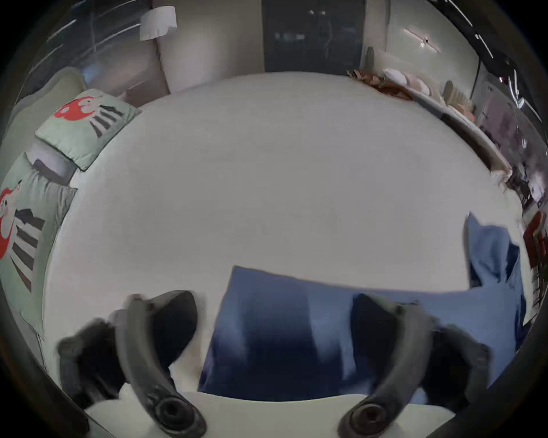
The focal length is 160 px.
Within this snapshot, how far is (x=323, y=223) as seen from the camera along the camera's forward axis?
0.477 ft

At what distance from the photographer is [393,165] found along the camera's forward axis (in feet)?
0.629

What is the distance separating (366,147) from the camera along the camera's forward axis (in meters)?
0.215

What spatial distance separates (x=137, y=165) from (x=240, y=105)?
26.1 centimetres

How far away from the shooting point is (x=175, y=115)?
1.139 feet

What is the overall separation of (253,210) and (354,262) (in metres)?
0.103

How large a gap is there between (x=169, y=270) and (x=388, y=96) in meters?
0.900

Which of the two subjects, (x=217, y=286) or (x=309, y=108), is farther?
(x=309, y=108)

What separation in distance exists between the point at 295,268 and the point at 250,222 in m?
0.058

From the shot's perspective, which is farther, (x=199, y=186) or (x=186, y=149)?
(x=186, y=149)

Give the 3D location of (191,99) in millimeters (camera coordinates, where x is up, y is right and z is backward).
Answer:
(423, -293, -430)

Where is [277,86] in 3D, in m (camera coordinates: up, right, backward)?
(0.431, 0.010, -0.422)

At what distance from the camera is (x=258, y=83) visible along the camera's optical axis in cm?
46.2

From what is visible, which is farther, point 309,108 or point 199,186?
point 309,108

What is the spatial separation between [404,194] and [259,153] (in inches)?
7.76

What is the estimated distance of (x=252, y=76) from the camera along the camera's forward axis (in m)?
0.575

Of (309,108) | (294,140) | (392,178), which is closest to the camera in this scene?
(392,178)

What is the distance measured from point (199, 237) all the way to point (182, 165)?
127 millimetres

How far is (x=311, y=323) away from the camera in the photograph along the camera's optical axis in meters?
0.100

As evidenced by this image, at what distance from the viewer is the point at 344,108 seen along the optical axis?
0.308 meters

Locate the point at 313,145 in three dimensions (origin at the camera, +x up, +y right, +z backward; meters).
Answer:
(0.105, 0.056, -0.214)

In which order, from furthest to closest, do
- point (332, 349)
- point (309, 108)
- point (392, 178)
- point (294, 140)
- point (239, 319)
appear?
point (309, 108), point (294, 140), point (392, 178), point (239, 319), point (332, 349)

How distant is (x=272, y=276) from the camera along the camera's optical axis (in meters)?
0.122
